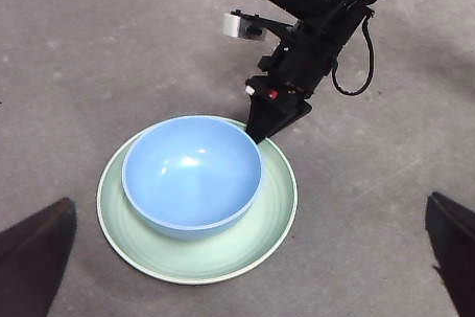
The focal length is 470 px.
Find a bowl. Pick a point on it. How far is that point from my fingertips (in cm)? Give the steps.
Where the fingertips would meet: pixel (257, 208), depth ≈ 12.3 cm
Bowl: pixel (193, 167), depth ≈ 50.6 cm
Forward = object depth − fingertip depth = 50.6 − 12.3 = 38.3 cm
Right of the fingertips ≈ -6.5 cm
Down from the fingertips ≈ 4.9 cm
Straight-line distance = √(forward² + right² + down²) = √(38.3² + (-6.5)² + 4.9²) = 39.2 cm
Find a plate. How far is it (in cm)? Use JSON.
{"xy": [216, 258], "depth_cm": 44.7}
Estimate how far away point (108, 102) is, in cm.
60.5
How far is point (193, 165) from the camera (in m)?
0.507
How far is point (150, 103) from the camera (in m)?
0.610
